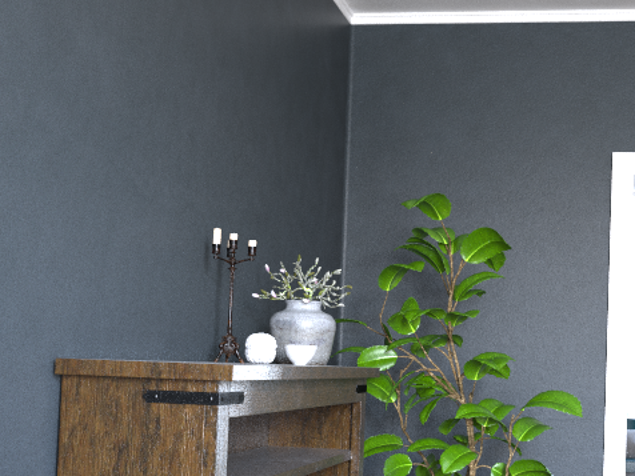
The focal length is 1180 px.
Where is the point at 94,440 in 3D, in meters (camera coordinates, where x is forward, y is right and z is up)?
(2.92, -0.55, -0.50)

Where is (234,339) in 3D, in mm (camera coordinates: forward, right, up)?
(3865, -270, -331)

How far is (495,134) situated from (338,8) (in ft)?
3.30

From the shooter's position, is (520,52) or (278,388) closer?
(278,388)

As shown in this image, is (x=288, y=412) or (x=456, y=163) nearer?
(x=288, y=412)

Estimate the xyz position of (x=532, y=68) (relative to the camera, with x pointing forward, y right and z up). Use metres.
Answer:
(6.00, 1.09, 0.86)

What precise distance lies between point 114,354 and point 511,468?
2008 mm

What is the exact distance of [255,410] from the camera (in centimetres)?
316

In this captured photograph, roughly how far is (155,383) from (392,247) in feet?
10.7

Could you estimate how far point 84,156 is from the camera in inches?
123

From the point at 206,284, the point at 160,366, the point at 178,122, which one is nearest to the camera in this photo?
the point at 160,366

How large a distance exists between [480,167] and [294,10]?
141 cm

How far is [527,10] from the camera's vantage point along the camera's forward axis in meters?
6.00

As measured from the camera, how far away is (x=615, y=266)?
5.75 m

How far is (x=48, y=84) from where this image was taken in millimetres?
2927

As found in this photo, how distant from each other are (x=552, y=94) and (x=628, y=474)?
508 cm

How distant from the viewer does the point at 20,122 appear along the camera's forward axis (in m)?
2.79

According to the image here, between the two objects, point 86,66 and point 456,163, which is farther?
point 456,163

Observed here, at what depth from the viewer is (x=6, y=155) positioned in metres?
2.72

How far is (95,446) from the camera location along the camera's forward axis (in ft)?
9.57

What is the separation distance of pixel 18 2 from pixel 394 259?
3510mm

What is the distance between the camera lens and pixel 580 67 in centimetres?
594

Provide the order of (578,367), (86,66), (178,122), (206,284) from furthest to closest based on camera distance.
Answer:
(578,367) > (206,284) > (178,122) > (86,66)
